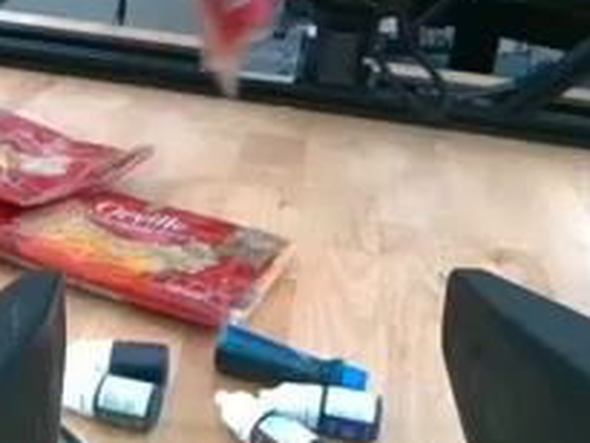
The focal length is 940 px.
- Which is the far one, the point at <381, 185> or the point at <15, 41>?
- The point at <15, 41>.
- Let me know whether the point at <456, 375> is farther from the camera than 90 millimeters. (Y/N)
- Y.
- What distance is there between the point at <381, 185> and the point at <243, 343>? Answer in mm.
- 254 millimeters.
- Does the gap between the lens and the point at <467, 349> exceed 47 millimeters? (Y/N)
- Y.
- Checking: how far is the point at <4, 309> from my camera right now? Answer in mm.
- 91 millimeters.
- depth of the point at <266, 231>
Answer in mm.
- 523 millimeters.
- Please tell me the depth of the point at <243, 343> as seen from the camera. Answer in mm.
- 412 millimeters.
